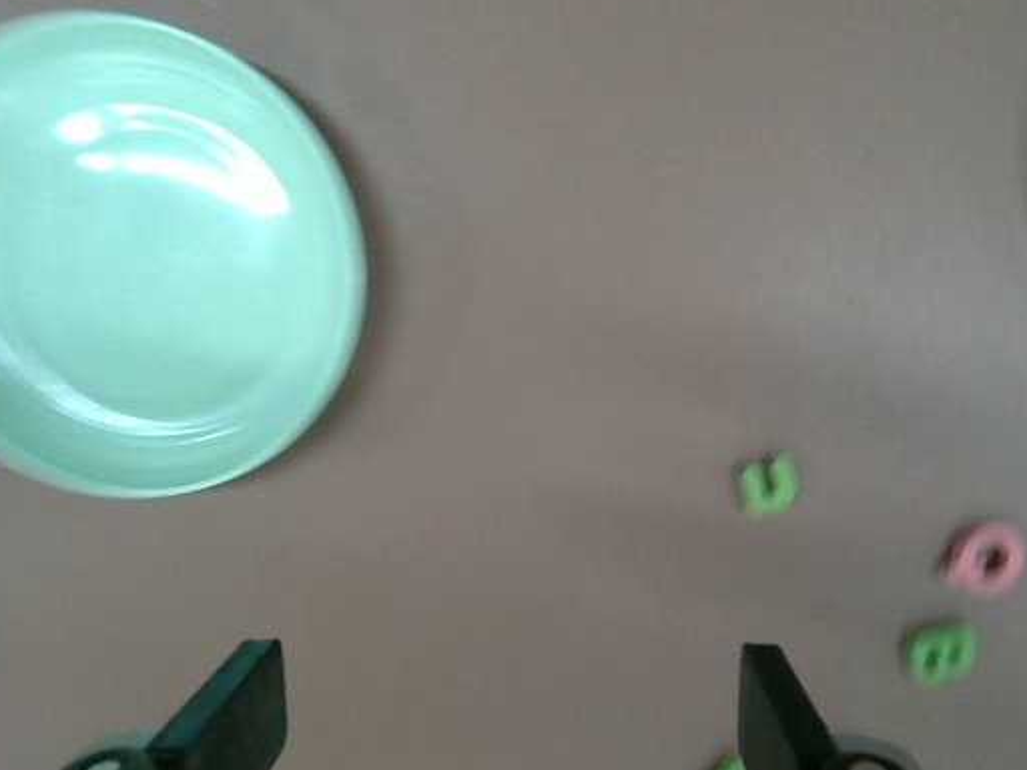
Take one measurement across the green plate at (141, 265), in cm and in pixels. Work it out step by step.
Real size ≈ 19.9 cm
Edge pixels: (138, 19), (138, 496)
Size in the image = 496 - 19 = 477 px
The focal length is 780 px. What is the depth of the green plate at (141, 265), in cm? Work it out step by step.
Distance from the camera = focal length * real size / size in the image = 780 * 19.9 / 477 = 32.5 cm
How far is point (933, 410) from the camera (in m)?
0.37
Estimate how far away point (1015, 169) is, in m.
0.35
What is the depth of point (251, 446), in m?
0.34
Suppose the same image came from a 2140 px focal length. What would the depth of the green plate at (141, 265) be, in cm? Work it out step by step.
Distance from the camera = focal length * real size / size in the image = 2140 * 19.9 / 477 = 89.3 cm
